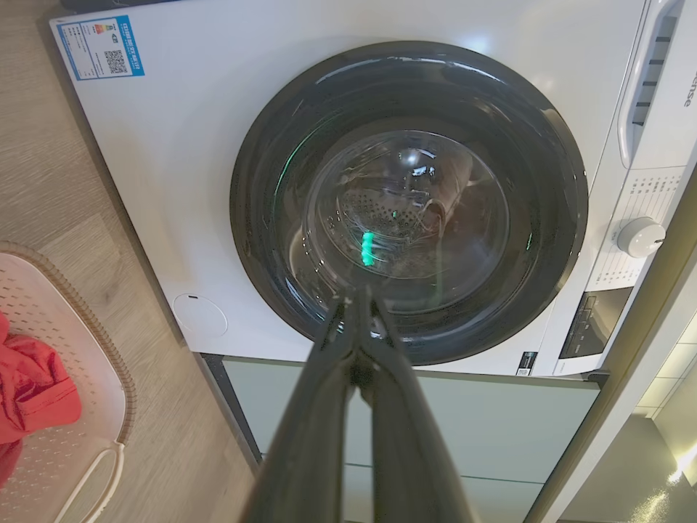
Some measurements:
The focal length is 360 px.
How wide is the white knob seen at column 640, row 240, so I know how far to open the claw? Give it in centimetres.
5.2 cm
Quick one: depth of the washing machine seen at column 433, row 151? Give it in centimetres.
46.3 cm
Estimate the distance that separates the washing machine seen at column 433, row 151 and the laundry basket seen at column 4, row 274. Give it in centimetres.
48.7 cm
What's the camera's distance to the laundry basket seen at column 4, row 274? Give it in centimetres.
33.4 cm
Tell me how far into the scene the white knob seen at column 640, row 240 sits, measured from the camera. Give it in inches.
18.1 in
